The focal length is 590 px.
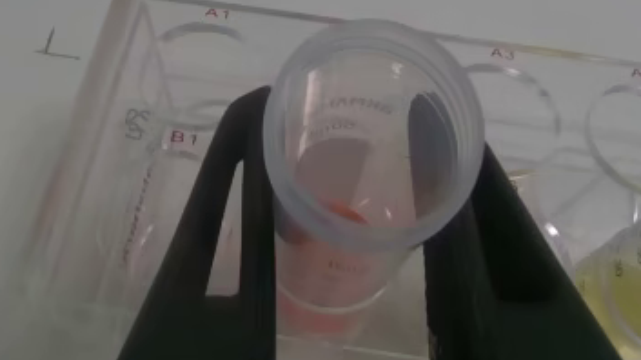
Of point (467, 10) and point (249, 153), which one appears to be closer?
point (249, 153)

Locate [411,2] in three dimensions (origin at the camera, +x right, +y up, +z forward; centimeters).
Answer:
(3.9, 7.6, 24.9)

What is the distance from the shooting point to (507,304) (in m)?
0.08

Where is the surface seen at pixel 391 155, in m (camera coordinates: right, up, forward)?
(0.014, 0.005, 0.121)

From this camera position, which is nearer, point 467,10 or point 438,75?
point 438,75

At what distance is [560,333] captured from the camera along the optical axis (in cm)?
7.7

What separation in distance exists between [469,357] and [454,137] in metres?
0.04

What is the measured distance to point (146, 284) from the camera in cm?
19.3

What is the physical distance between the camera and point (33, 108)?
216 mm

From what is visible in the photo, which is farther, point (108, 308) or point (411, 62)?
point (108, 308)

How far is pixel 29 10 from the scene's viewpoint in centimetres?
23.5

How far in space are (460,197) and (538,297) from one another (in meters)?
0.02

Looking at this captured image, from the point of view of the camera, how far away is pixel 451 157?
0.10 m

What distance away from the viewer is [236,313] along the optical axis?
0.08 metres

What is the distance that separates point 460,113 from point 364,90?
0.02 m

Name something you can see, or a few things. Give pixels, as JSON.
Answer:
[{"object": "clear rack", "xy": [109, 151]}]

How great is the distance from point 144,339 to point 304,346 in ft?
0.38

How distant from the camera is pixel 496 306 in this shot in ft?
0.26
